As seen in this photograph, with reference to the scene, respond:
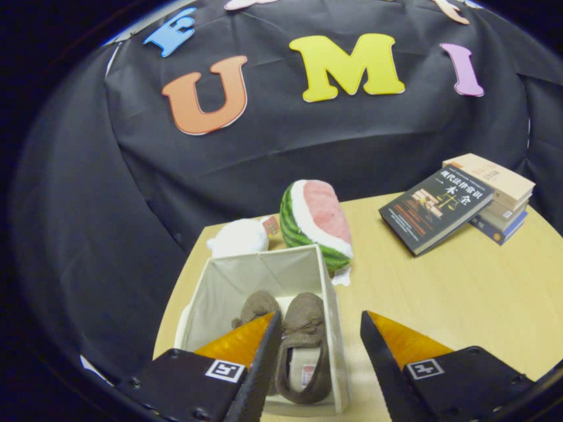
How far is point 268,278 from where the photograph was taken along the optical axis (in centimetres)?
36.4

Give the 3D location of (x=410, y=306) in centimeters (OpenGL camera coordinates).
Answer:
(22.3, -19.9, -28.8)

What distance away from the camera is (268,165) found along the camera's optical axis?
74.4cm

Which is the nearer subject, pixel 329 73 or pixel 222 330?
pixel 222 330

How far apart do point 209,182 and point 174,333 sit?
2.017ft

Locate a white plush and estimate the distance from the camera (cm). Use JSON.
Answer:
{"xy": [239, 237], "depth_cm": 48.5}

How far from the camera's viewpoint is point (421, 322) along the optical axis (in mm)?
249

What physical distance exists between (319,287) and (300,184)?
11.34 inches

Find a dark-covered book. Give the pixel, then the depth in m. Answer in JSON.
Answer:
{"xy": [435, 209], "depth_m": 0.395}

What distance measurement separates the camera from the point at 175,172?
77.1 cm

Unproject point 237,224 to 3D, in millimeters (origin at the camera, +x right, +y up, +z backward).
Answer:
(-111, -38, -526)

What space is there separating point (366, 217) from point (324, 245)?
25.7 centimetres

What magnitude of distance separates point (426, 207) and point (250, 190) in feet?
1.99

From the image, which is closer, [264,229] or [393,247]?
[393,247]

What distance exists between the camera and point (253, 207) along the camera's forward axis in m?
0.84

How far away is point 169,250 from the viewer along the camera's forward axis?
2.931 ft

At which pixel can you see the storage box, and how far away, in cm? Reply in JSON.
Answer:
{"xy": [209, 298], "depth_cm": 30.4}

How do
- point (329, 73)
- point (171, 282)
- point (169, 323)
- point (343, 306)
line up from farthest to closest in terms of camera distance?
point (171, 282) > point (329, 73) > point (169, 323) > point (343, 306)

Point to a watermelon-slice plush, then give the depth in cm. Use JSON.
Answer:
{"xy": [317, 223], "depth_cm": 42.5}

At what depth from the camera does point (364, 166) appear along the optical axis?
70.4 centimetres

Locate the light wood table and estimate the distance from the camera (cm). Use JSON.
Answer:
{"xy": [478, 298], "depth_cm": 22.6}

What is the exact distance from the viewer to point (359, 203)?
65.3 cm
